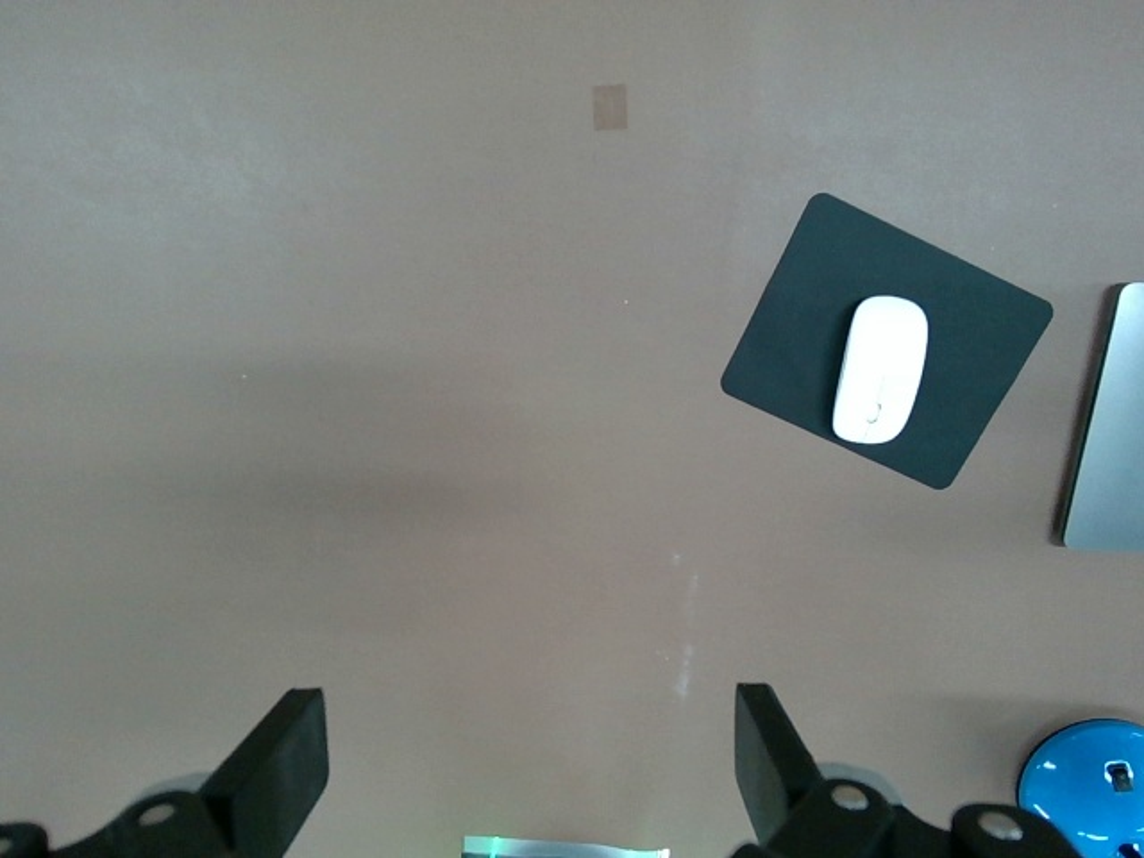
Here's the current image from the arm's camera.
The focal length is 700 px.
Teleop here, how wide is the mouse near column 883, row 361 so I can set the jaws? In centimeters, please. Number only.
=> 6
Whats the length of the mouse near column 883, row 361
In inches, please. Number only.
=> 4
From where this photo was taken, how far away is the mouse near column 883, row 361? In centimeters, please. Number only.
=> 51
